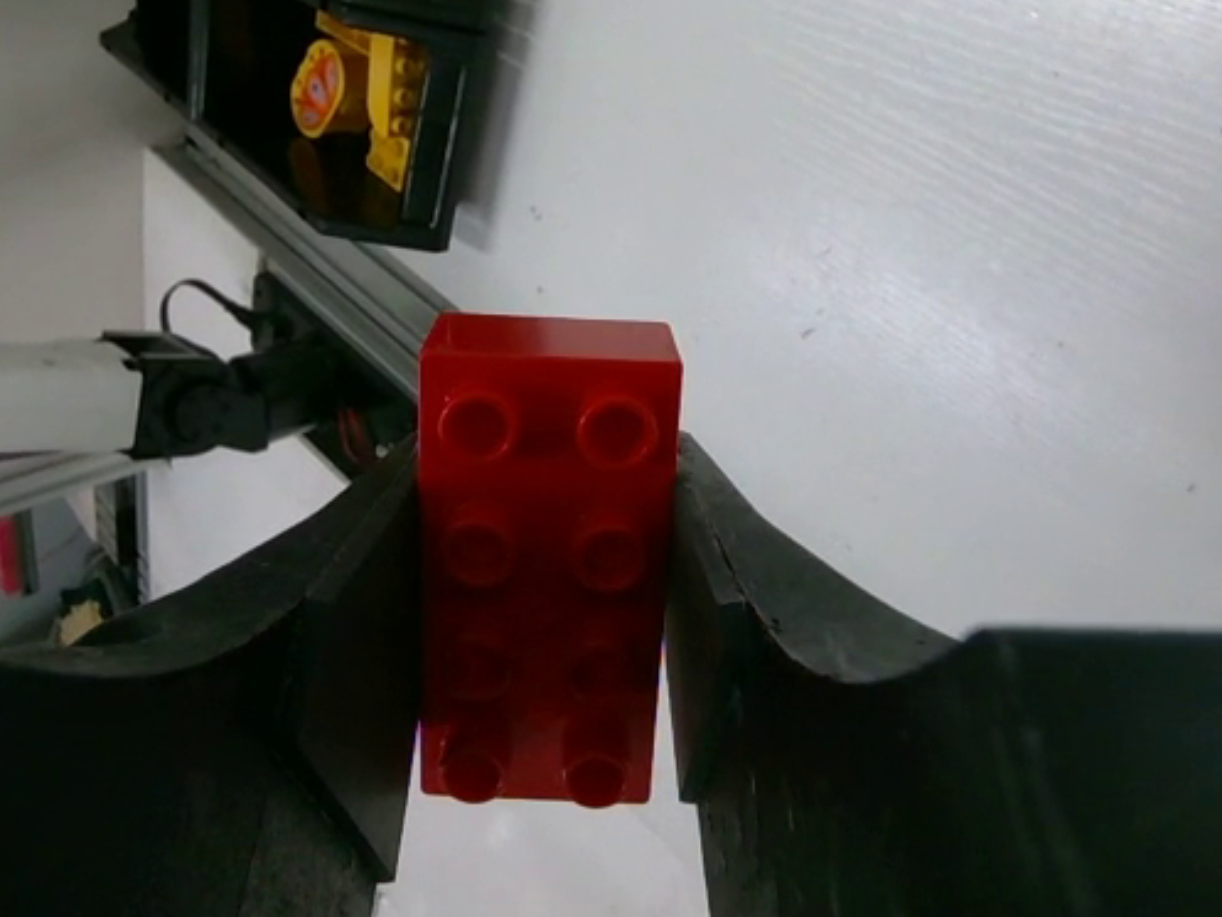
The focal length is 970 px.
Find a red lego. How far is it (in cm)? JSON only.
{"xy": [547, 414], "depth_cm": 11.4}
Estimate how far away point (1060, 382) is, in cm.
33.0
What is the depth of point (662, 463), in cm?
11.6
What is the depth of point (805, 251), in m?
0.391
